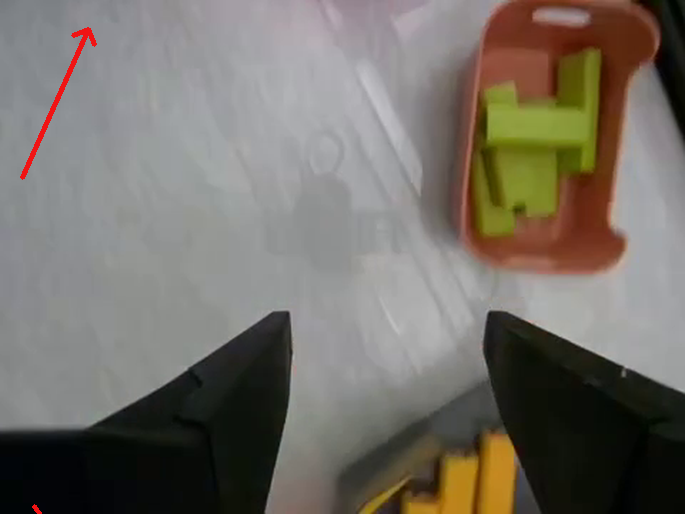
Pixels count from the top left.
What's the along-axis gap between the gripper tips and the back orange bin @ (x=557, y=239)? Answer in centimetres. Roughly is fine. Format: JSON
{"estimate_cm": 22}

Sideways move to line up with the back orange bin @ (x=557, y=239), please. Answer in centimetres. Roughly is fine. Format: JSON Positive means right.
{"right_cm": 14}

